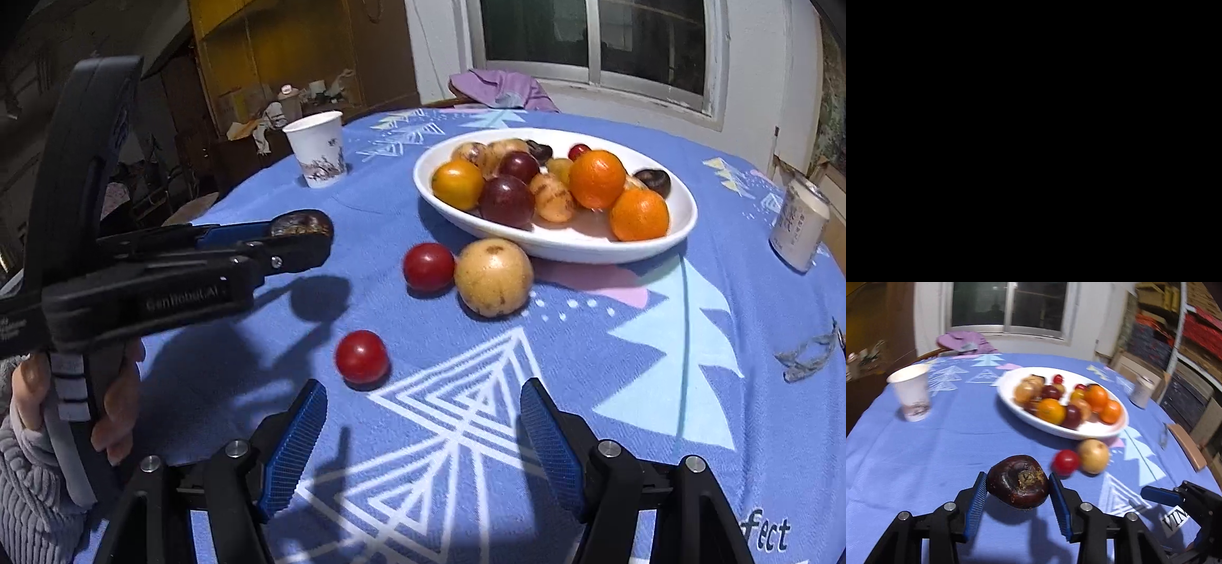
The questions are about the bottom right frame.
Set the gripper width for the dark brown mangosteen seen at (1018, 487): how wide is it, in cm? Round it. 4 centimetres
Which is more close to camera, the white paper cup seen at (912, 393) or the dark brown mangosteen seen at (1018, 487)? The dark brown mangosteen
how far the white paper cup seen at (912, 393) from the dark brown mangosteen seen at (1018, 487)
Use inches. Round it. 8 inches
